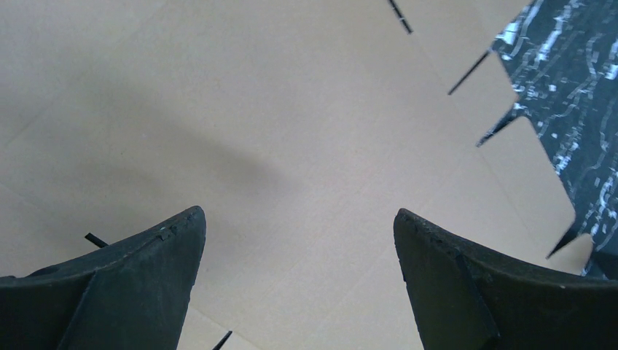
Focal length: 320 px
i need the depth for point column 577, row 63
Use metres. Point column 577, row 63 sits about 0.311 m away.
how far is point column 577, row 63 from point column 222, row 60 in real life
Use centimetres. Close to 34.6 cm.
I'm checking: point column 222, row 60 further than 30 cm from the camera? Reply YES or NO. NO
